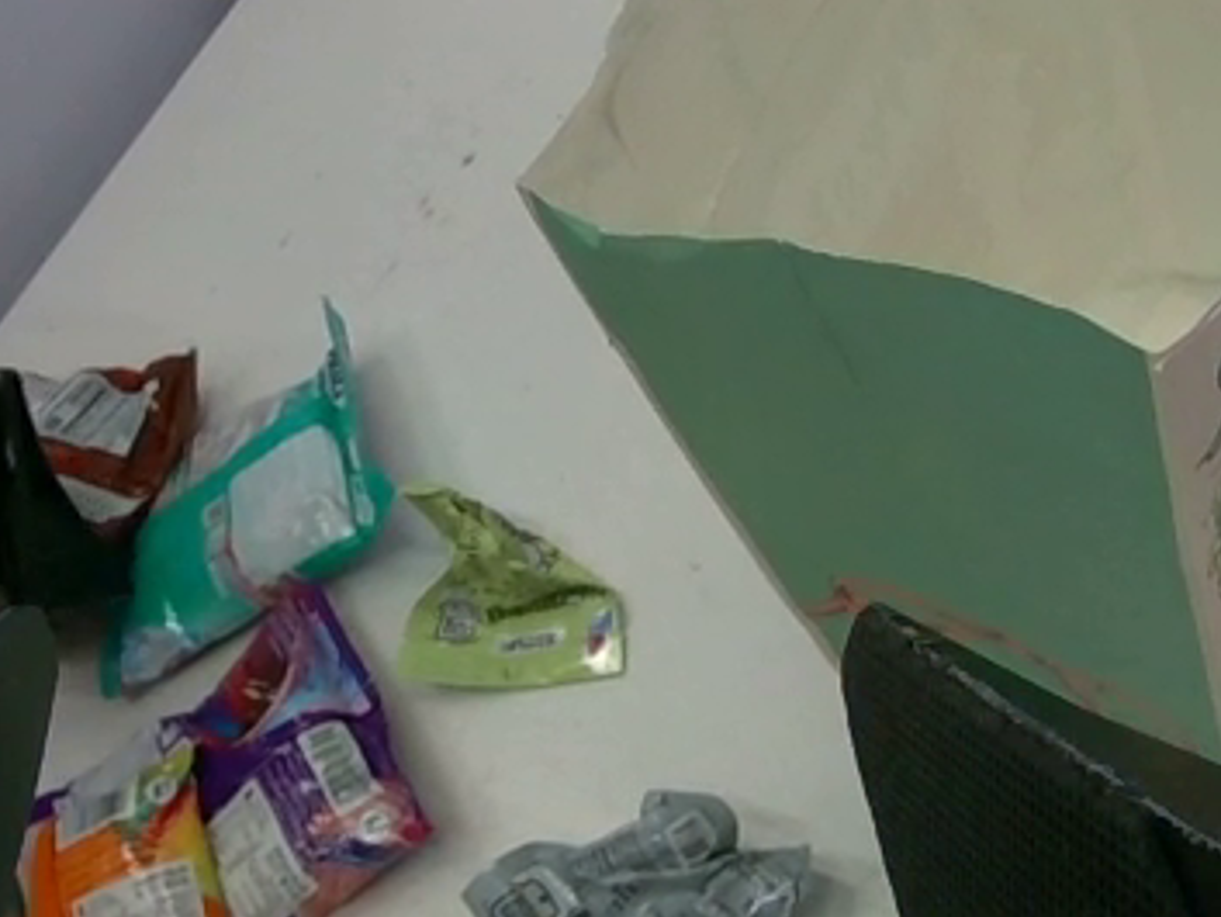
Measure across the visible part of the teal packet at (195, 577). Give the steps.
True span: about 16.4 cm
Edges: (102, 671), (359, 414)
Apparent span = sqrt((359 - 102)^2 + (671 - 414)^2) = 363 px
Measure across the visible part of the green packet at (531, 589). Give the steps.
True span: about 7.2 cm
Edges: (433, 586), (613, 593)
Apparent span = sqrt((613 - 433)^2 + (593 - 586)^2) = 180 px
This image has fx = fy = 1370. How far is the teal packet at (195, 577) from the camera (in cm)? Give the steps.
Depth = focal length * true span / apparent span = 1370 * 16.4 / 363 = 61.9 cm
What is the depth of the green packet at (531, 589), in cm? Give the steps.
Depth = focal length * true span / apparent span = 1370 * 7.2 / 180 = 54.8 cm
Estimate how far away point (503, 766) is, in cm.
48.9
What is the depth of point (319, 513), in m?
0.568
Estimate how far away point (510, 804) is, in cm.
48.0
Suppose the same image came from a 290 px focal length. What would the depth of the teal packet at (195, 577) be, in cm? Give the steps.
Depth = focal length * true span / apparent span = 290 * 16.4 / 363 = 13.1 cm
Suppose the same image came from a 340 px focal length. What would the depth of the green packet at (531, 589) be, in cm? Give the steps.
Depth = focal length * true span / apparent span = 340 * 7.2 / 180 = 13.6 cm
